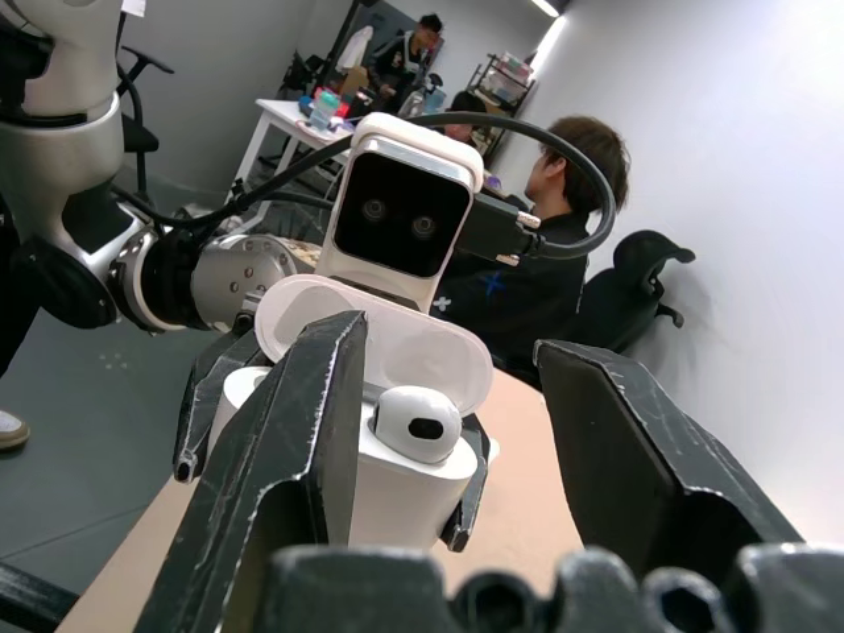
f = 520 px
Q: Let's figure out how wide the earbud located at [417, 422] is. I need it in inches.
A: 0.7
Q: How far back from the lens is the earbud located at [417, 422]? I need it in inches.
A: 4.2
